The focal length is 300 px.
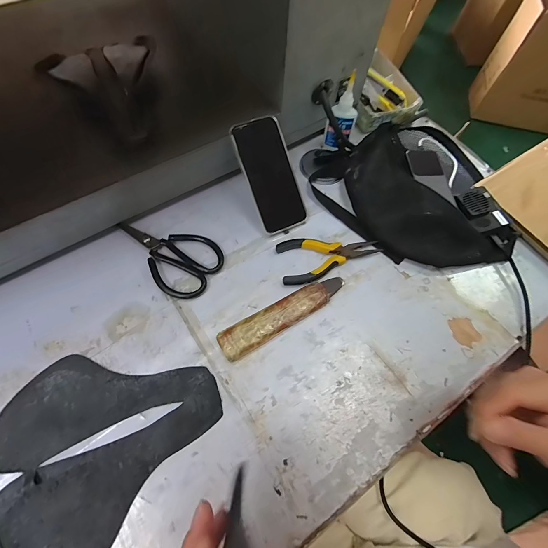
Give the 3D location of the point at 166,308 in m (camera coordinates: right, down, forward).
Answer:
(-0.147, 0.047, 0.412)

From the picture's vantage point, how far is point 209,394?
0.366 meters

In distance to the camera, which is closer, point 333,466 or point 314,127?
point 333,466

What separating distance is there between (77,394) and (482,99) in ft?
7.765

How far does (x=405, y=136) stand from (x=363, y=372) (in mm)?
421

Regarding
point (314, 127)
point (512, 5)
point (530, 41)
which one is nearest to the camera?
point (314, 127)

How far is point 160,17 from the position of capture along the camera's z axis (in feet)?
1.818

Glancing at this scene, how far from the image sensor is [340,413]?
0.364 m

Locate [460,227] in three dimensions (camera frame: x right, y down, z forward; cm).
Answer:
(27.3, -6.8, 43.9)

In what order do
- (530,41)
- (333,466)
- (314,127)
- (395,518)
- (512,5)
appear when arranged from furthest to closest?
(512,5) > (530,41) > (314,127) > (395,518) > (333,466)

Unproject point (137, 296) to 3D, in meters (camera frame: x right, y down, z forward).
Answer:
(-0.190, 0.032, 0.418)

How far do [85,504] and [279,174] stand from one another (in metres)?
0.466

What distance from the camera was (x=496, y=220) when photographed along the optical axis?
45.9 centimetres

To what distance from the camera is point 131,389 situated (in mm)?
365

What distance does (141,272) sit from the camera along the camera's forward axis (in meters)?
0.430

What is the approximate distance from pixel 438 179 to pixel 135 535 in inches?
23.37

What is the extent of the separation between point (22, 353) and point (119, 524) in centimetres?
23.8

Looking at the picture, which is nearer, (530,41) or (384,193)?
(384,193)

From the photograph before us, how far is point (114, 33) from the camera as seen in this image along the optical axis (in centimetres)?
54.2

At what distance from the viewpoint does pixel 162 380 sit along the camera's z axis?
0.369 metres

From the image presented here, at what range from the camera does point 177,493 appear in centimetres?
32.5

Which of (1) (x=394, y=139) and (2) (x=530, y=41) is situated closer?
(1) (x=394, y=139)

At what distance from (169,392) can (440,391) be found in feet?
1.109
